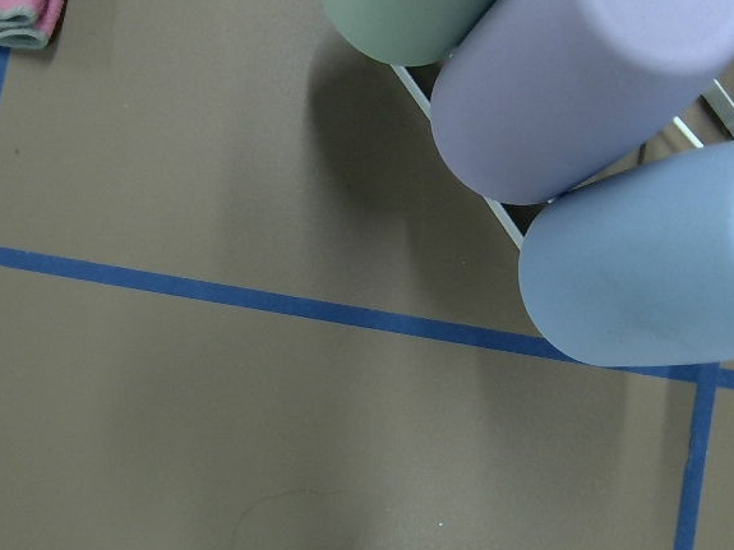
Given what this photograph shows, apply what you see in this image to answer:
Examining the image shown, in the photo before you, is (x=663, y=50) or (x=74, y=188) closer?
(x=663, y=50)

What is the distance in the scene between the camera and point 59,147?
12.22 inches

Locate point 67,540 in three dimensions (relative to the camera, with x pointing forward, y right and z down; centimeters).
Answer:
(30.2, -15.6, 13.8)

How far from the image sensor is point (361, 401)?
30.7 cm

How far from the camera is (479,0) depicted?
0.681ft

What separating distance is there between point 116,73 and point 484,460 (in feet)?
0.927

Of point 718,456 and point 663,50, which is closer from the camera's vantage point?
point 663,50

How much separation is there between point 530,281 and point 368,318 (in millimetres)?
100

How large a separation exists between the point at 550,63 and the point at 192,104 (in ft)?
0.667

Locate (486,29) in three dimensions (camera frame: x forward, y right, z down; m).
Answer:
(0.203, 0.041, -0.084)

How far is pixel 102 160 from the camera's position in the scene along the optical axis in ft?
1.019

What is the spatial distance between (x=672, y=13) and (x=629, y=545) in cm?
26.0

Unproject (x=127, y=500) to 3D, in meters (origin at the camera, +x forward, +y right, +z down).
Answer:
(0.304, -0.125, 0.118)

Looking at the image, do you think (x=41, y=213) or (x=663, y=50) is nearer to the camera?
(x=663, y=50)

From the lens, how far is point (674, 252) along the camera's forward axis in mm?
174

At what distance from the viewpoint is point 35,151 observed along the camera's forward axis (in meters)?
0.310

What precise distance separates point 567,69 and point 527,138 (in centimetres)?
3.2

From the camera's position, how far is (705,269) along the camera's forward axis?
0.546 ft

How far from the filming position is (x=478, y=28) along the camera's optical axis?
0.700ft

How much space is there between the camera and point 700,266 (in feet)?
0.550

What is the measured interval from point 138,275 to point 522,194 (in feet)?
0.654
